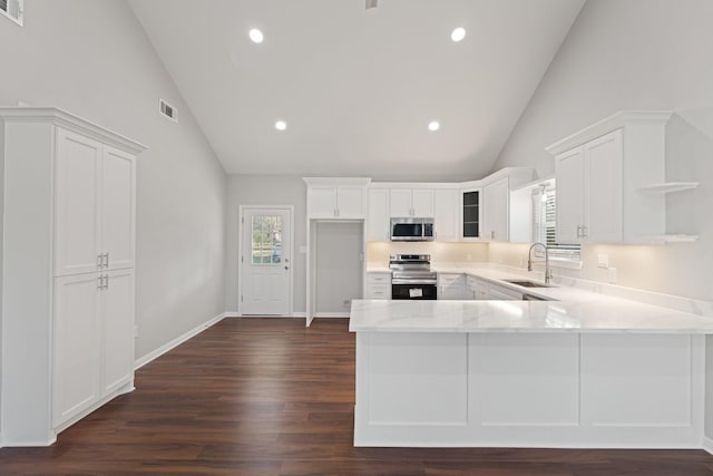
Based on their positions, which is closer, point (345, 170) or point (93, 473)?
point (93, 473)

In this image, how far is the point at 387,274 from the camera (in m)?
6.04

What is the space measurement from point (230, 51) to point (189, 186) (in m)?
1.89

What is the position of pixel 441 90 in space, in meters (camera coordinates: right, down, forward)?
(1.14, -1.96, 5.17)

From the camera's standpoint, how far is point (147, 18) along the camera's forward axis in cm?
424

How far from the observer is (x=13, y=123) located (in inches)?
101

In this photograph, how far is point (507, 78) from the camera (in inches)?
196

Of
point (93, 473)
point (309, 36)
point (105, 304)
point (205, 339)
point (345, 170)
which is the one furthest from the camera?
point (345, 170)

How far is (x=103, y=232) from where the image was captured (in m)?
3.07

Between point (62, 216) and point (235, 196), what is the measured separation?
4.27m

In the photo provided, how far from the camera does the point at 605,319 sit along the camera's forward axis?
2527mm

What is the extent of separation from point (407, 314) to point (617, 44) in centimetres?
314

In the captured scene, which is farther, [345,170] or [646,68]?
[345,170]

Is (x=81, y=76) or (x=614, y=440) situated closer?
(x=614, y=440)

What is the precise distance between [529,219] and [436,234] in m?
1.58

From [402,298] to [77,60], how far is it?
472 cm

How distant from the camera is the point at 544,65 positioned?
4781 millimetres

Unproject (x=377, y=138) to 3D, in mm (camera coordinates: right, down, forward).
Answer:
(321, -1546, 6047)

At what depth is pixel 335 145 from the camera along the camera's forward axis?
20.4 ft

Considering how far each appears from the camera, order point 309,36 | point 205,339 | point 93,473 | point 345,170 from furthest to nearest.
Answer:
point 345,170, point 205,339, point 309,36, point 93,473

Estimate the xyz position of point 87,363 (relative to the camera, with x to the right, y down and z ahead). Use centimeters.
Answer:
(-203, 95, 292)

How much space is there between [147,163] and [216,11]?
71.4 inches

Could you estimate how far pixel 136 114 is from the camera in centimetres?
418
